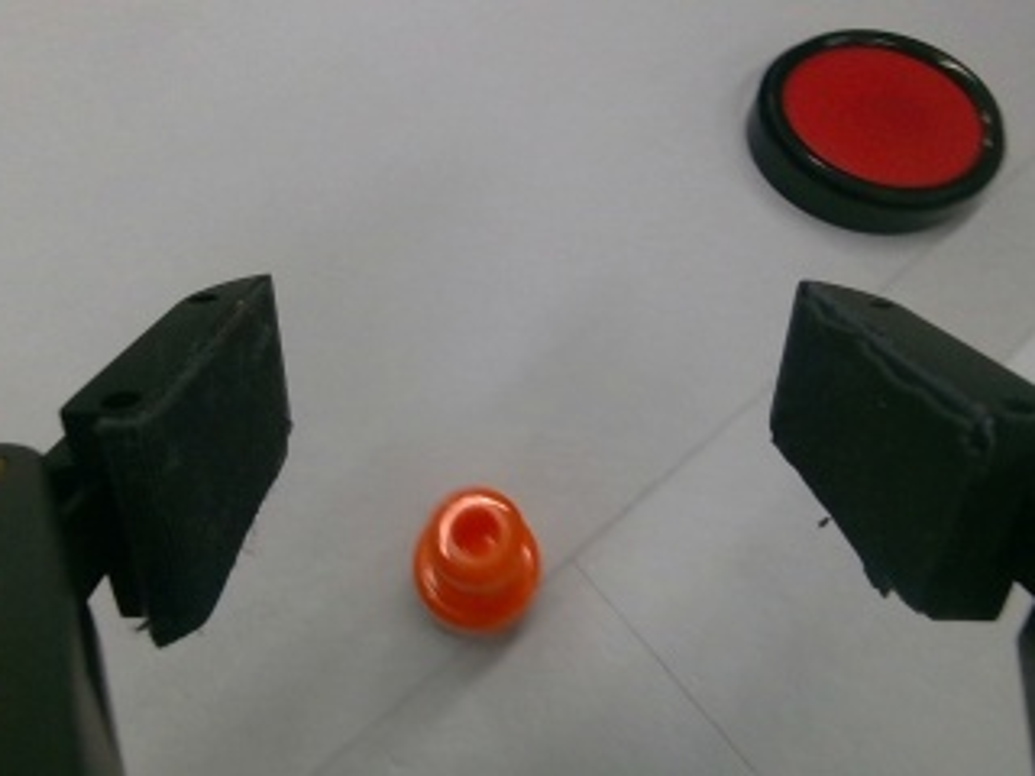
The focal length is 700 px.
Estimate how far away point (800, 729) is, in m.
0.142
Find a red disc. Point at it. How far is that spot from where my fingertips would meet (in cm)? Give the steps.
Where the fingertips would meet: pixel (516, 357), depth ≈ 10.8 cm
Red disc: pixel (881, 118), depth ≈ 19.7 cm
Ahead = object depth - fingertip depth = 19.7 - 10.8 = 8.9 cm
Right of the fingertips ≈ 10.7 cm
Down from the fingertips ≈ -7.2 cm
Straight-line distance = sqrt(ahead^2 + right^2 + down^2) = sqrt(8.9^2 + 10.7^2 + (-7.2)^2) = 15.7 cm
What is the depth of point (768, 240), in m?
0.194
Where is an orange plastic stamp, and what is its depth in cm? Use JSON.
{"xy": [477, 557], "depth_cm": 12.2}
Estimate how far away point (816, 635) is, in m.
0.149
